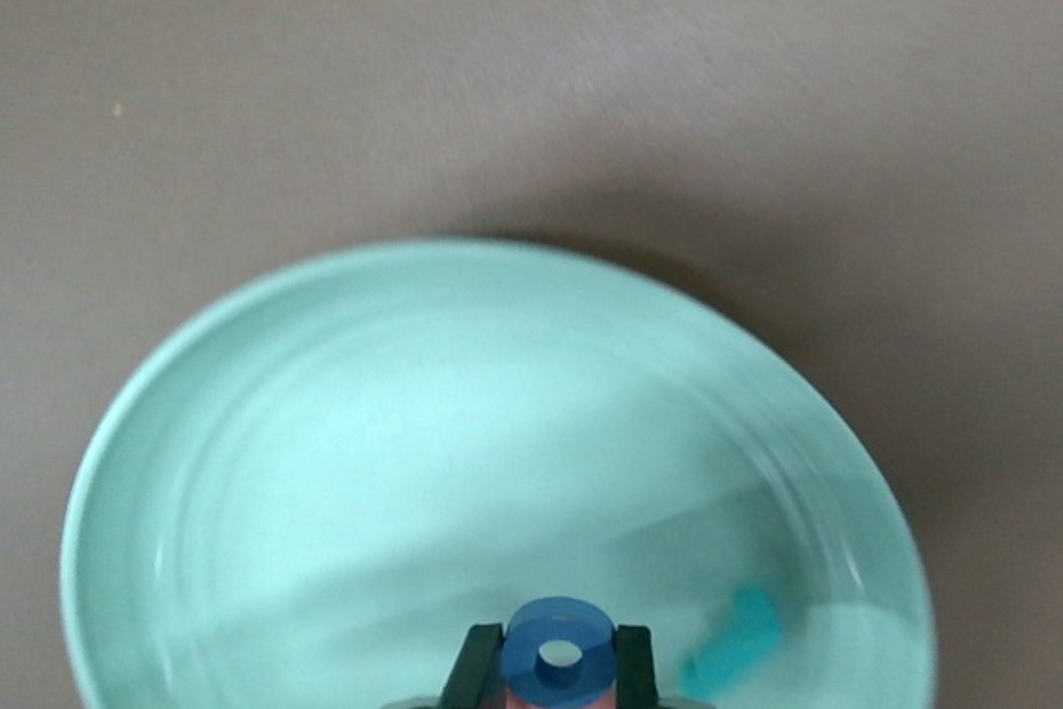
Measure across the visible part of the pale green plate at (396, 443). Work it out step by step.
Real size ≈ 18.3 cm
Opposite edges: (67, 518), (897, 508)
Size in the image = sqrt((897 - 67)^2 + (518 - 508)^2) = 830 px
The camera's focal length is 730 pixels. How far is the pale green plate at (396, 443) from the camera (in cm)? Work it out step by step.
Distance from the camera = focal length * real size / size in the image = 730 * 18.3 / 830 = 16.1 cm
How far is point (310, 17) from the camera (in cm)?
14.9
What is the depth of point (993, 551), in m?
0.17
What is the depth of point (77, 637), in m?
0.17
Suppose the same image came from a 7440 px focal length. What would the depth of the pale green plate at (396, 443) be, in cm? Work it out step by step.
Distance from the camera = focal length * real size / size in the image = 7440 * 18.3 / 830 = 164.0 cm
